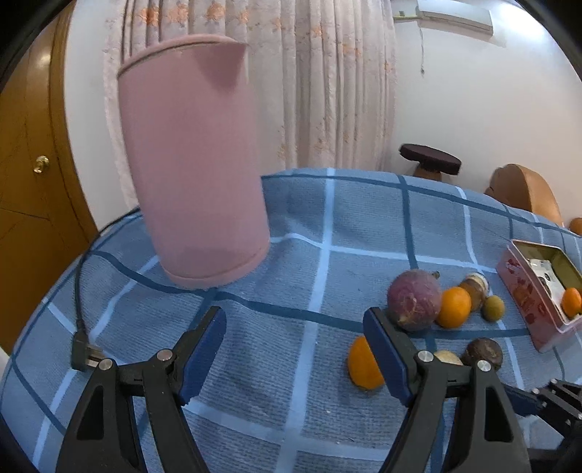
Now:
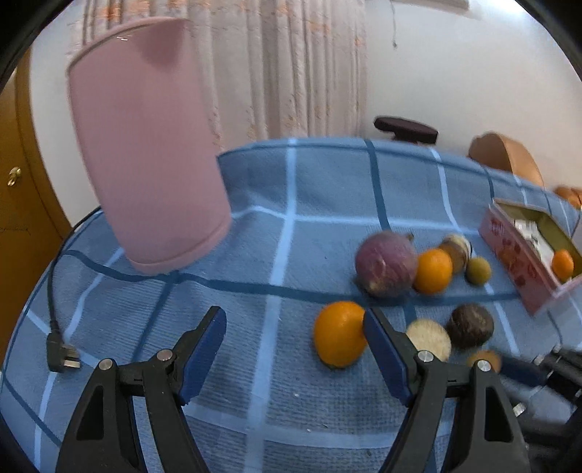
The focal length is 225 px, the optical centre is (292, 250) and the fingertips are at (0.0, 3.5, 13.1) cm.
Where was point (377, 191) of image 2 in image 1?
[407, 228]
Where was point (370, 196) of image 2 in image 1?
[401, 232]
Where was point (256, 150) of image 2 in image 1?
[296, 177]
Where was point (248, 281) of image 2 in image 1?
[287, 305]
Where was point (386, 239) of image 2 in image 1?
[416, 277]
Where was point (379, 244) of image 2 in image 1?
[411, 282]
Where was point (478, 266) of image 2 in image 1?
[493, 304]
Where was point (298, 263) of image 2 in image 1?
[334, 292]
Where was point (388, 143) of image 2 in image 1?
[419, 180]
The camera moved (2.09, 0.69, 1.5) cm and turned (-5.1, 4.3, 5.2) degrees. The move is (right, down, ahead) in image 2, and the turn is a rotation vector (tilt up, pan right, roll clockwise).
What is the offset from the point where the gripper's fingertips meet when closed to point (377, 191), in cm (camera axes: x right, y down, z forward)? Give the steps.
Match in image 1: (407, 228)
Lens distortion: too large to triangulate
Depth by eye ~ 25.1 cm
Right of the camera ~ 10.2 cm
Down from the camera ~ -7.1 cm
From the fingertips = (right, down, depth) - fingertips = (10.2, -7.1, 25.1) - (0.0, 3.5, 13.1) = (10.2, -10.6, 12.0) cm
Would closing now pinch that exact spot? no
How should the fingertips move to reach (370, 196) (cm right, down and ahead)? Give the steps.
Match in image 1: (401, 232)
Lens distortion: small
Corrected for the turn = (401, 232) rotated by (5.1, -4.3, -5.2) degrees = (379, 204)
Shift in x = 379 - 370 = 9 px, too small to triangulate
Depth by eye ~ 25.0 cm
Right of the camera ~ 9.3 cm
Down from the camera ~ -6.5 cm
From the fingertips = (right, down, depth) - fingertips = (9.3, -6.5, 25.0) - (0.0, 3.5, 13.1) = (9.3, -10.0, 11.9) cm
Would closing now pinch that exact spot? no
